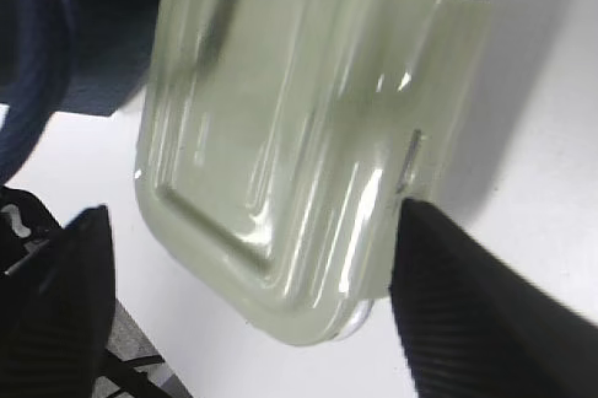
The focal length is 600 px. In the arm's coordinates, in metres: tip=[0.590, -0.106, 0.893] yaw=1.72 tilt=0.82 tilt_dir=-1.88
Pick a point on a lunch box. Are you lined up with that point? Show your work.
Lunch box: at (306, 68)
Spot straight below the gripper: (380, 202)
Error right in the image ~ -0.025 m
Error up in the image ~ 0.035 m
Image right, in the arm's axes = (cos(yaw), sin(yaw)) = (cos(1.72), sin(1.72)) = (-0.149, 0.989)
Image up, in the arm's axes = (-sin(yaw), cos(yaw)) = (-0.989, -0.149)
Move = error right * image right + error up * image up = -0.025 * (-0.149, 0.989) + 0.035 * (-0.989, -0.149) = (-0.031, -0.030) m
Goal = tip + move = (0.590, -0.106) + (-0.031, -0.030) = (0.559, -0.136) m
Length of the move = sqrt((-0.031)**2 + (-0.030)**2) = 0.043 m
Lined up (within 0.02 m)? 0.043 >= 0.02, so no
